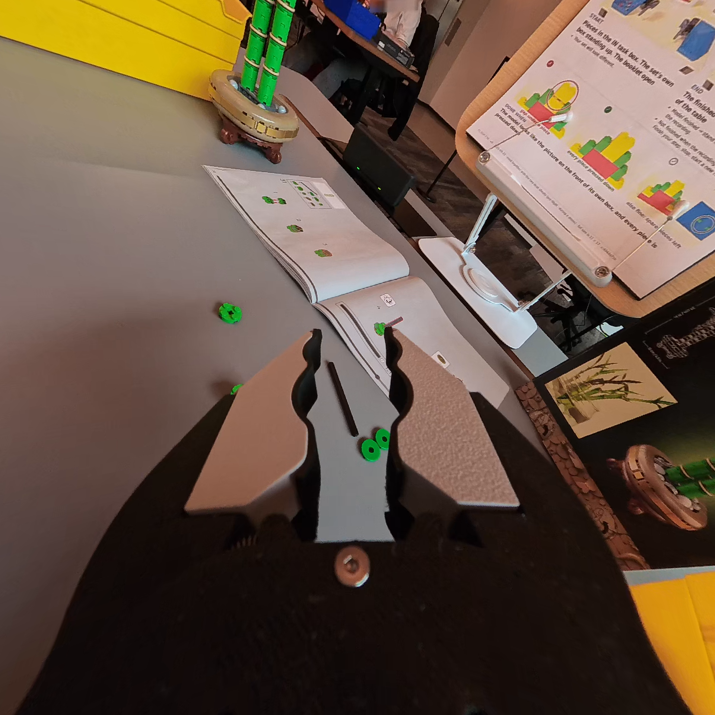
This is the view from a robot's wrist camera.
The distance from the camera to the surface at (518, 146) is 36 cm.
The surface at (518, 146) lies at a distance from the surface at (315, 277) of about 30 cm.
The surface at (365, 114) and the surface at (315, 277) differ in depth, and the closer of them is the surface at (315, 277).
The camera depth at the surface at (652, 316) is 27 cm.
Seen from the camera, of the surface at (313, 300) and the surface at (161, 445) the further one is the surface at (313, 300).
The actual distance between the surface at (161, 445) and the surface at (600, 268) is close to 42 cm.
From where the picture was taken, the surface at (600, 268) is about 32 cm away.
